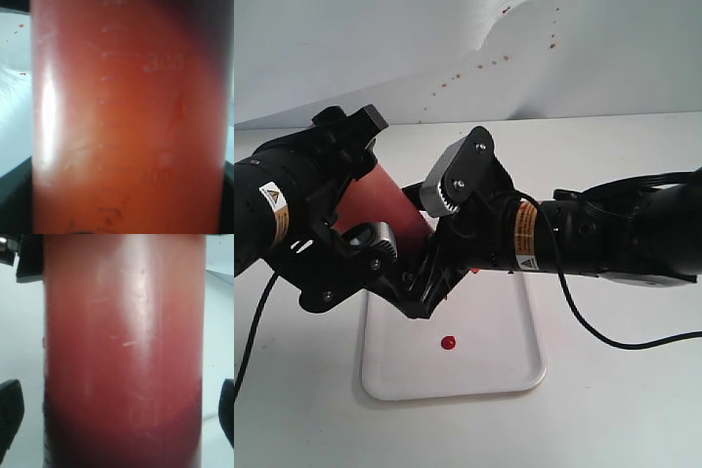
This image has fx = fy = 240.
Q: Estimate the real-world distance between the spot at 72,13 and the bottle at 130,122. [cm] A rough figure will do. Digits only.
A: 3
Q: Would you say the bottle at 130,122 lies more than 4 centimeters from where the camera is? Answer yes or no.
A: yes
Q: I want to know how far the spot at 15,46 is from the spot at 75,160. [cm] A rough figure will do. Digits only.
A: 52
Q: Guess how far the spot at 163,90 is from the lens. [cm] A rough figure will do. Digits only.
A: 6
